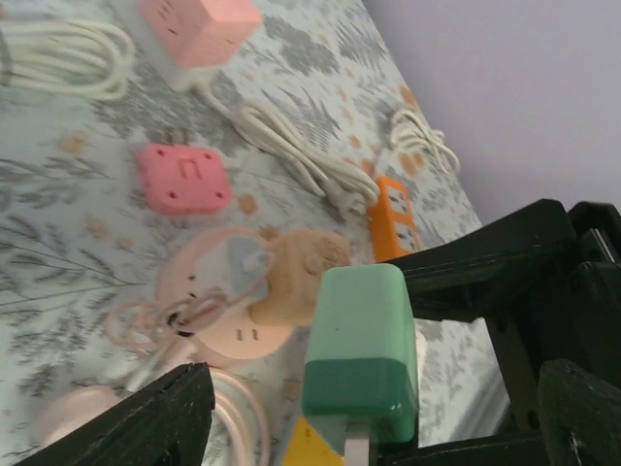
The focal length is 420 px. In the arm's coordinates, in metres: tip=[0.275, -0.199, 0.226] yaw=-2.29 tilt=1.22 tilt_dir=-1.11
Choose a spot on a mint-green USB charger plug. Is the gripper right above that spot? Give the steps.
Mint-green USB charger plug: at (359, 398)
Where the gripper would land: (345, 391)
Offset right in the picture ~ 0.003 m
Offset up in the picture ~ -0.001 m
Picture right, in the arm's axes = (cos(yaw), sin(yaw)) = (cos(-2.29), sin(-2.29)) = (-0.659, -0.752)
Picture up, in the arm's axes = (-sin(yaw), cos(yaw)) = (0.752, -0.659)
Move = offset right * picture right + offset up * picture up = 0.003 * (-0.659, -0.752) + (-0.001) * (0.752, -0.659) = (-0.003, -0.002) m
Goal = tip + move = (0.275, -0.199) + (-0.003, -0.002) = (0.272, -0.201) m
Distance to move = sqrt((-0.003)**2 + (-0.002)**2) = 0.004 m
Lined up (within 0.02 m)? 0.004 < 0.02, so yes
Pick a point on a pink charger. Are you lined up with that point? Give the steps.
Pink charger: at (184, 179)
Where the gripper would land: (345, 391)
Offset right in the picture ~ 0.001 m
Offset up in the picture ~ 0.195 m
Picture right, in the arm's axes = (cos(yaw), sin(yaw)) = (cos(-2.29), sin(-2.29)) = (-0.659, -0.752)
Picture up, in the arm's axes = (-sin(yaw), cos(yaw)) = (0.752, -0.659)
Move = offset right * picture right + offset up * picture up = 0.001 * (-0.659, -0.752) + 0.195 * (0.752, -0.659) = (0.146, -0.129) m
Goal = tip + move = (0.275, -0.199) + (0.146, -0.129) = (0.421, -0.328) m
Distance to move = sqrt(0.146**2 + (-0.129)**2) = 0.195 m
Lined up (within 0.02 m)? 0.195 >= 0.02, so no
